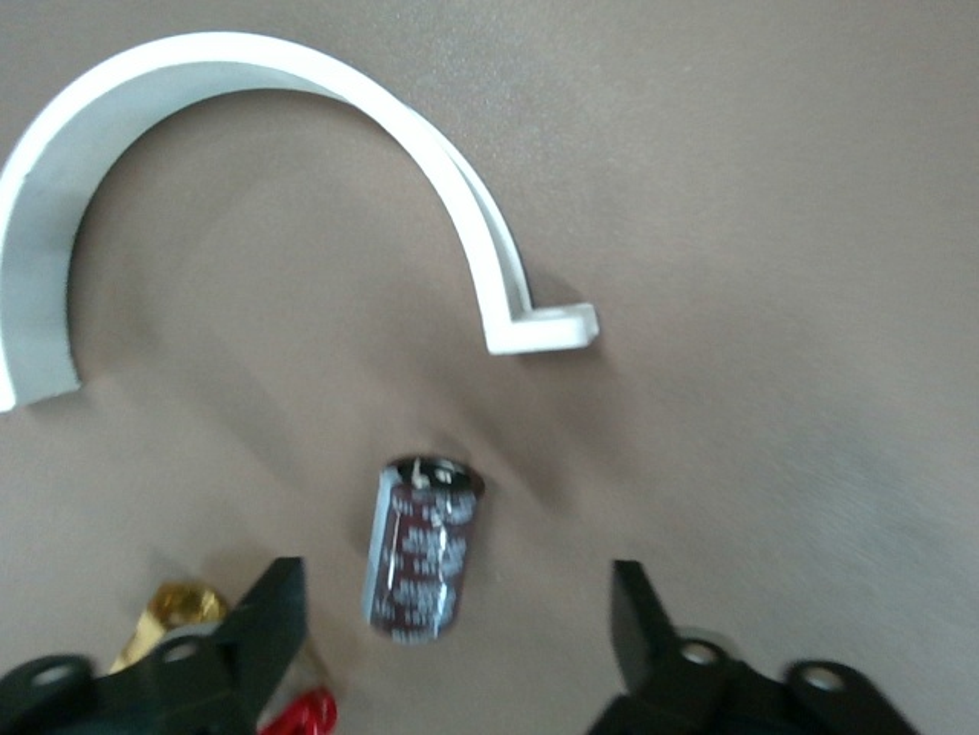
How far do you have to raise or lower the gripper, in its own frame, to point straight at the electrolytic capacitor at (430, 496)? 2.8cm up
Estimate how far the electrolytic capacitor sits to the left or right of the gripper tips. 0.7cm to the left
